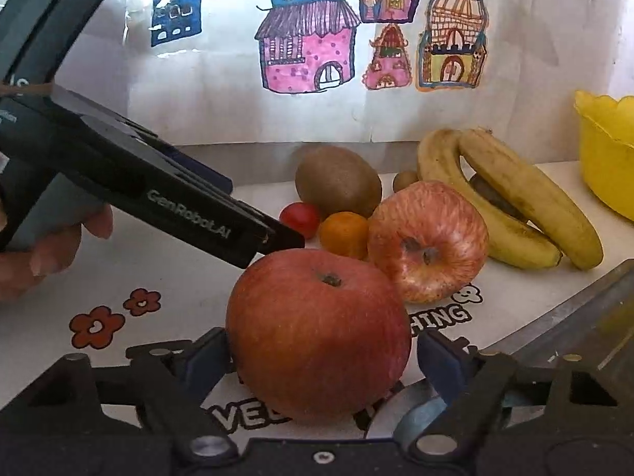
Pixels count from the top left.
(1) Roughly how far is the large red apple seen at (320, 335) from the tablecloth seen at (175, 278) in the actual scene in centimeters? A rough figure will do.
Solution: The large red apple and the tablecloth sit about 13 cm from each other.
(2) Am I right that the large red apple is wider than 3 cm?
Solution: Yep
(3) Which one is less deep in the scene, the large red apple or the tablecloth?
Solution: Of the tablecloth and the large red apple, the one nearer the lens is the large red apple.
